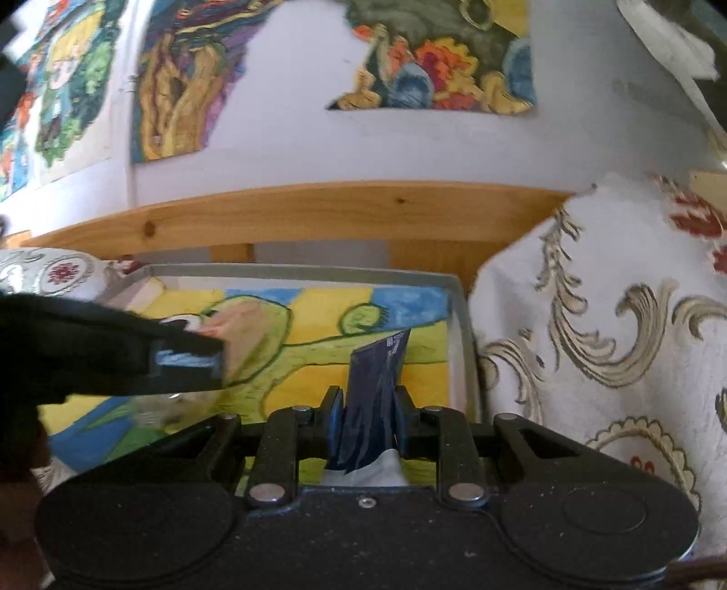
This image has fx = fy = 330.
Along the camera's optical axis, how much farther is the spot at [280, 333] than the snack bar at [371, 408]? 14.0 cm
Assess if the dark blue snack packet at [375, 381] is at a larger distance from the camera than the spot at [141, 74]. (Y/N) N
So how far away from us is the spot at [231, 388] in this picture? 21.6 cm
